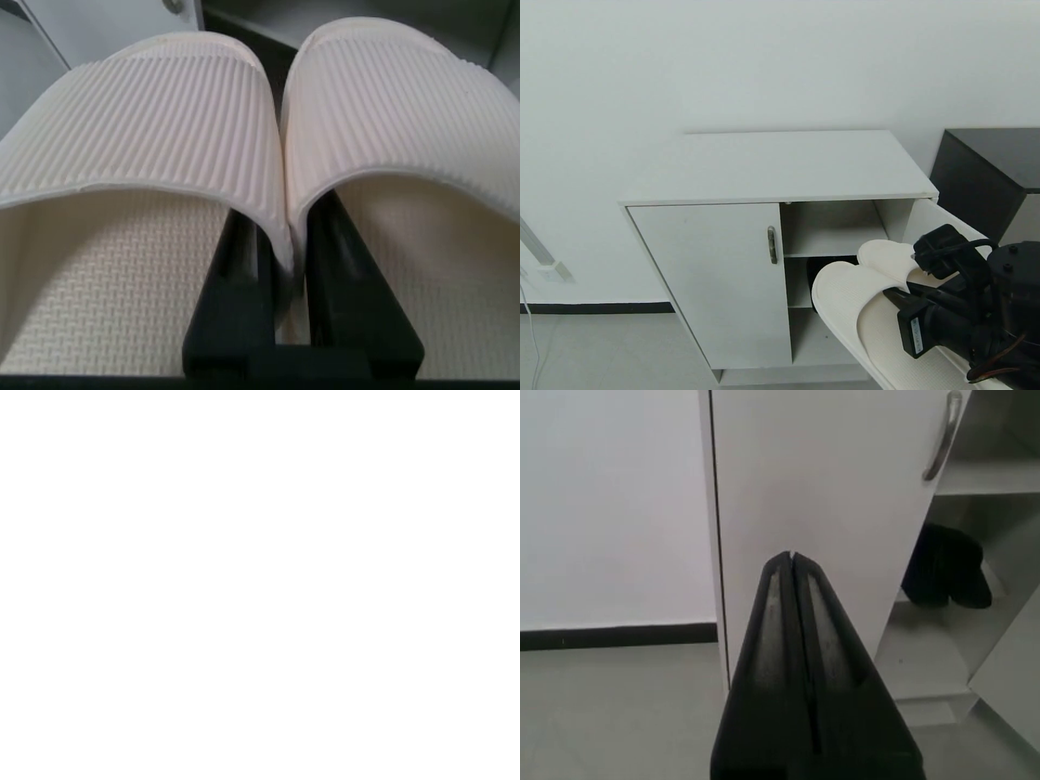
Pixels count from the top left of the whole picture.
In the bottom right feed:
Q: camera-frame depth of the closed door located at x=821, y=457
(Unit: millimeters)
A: Around 385 millimeters.
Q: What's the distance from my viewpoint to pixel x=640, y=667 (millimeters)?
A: About 934 millimeters.
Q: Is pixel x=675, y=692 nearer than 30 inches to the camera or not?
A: no
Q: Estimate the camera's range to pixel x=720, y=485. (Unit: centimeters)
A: I'd estimate 38.3 centimeters.
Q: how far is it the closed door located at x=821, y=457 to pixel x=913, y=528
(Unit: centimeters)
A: 15.7 centimeters or so.
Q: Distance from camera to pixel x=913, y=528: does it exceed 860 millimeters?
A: no
